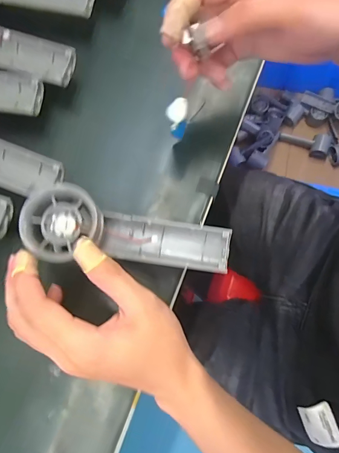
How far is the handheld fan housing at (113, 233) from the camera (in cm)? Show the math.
Endpoints: (18, 220), (231, 233)
Real size ≈ 17.1 cm
Size in the image = √((231 - 18)² + (233 - 220)²) = 213 px
Focal length ≈ 340 px
Distance = focal length · real size / size in the image = 340 · 17.1 / 213 = 27.3 cm
